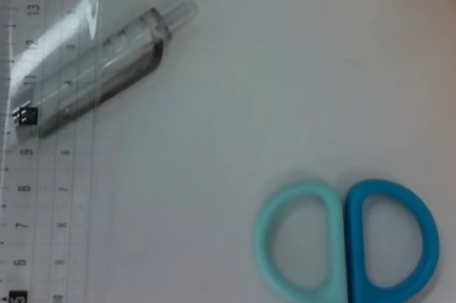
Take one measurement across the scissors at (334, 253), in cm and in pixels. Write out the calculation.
Physical size ≈ 5.3 cm
Opposite edges: (255, 253), (438, 253)
Apparent size = 438 − 255 = 183 px
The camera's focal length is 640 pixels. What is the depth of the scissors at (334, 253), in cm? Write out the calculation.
Depth = focal length × physical size / apparent size = 640 × 5.3 / 183 = 18.5 cm
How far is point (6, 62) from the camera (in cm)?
19.1
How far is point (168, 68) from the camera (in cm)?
19.5
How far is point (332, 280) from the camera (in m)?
0.184
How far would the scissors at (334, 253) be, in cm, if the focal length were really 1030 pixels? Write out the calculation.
Depth = focal length × physical size / apparent size = 1030 × 5.3 / 183 = 29.8 cm
